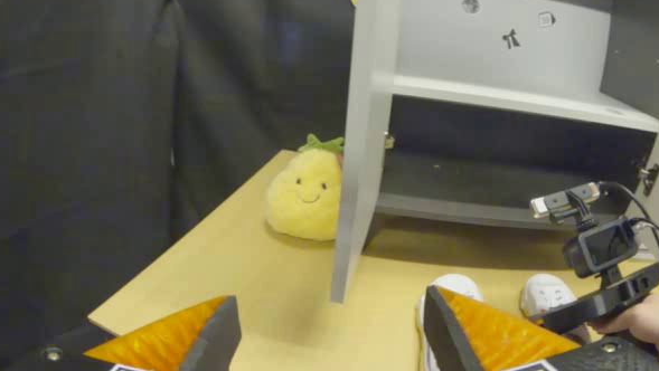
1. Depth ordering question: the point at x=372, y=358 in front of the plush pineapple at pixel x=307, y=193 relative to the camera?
yes
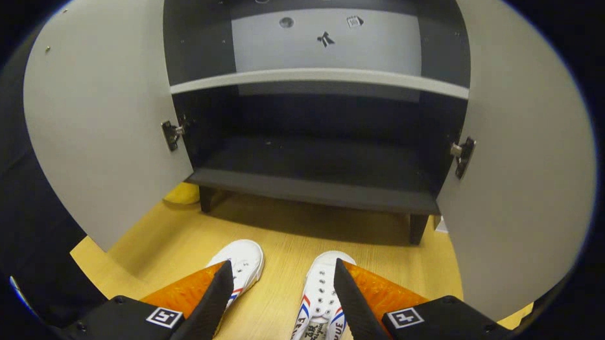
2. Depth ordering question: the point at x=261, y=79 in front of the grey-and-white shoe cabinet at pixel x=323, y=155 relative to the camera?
yes
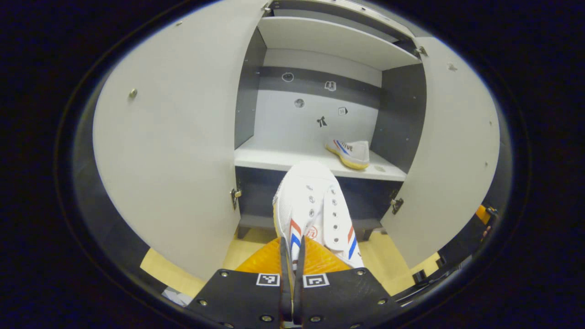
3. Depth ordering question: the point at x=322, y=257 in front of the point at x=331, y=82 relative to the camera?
yes
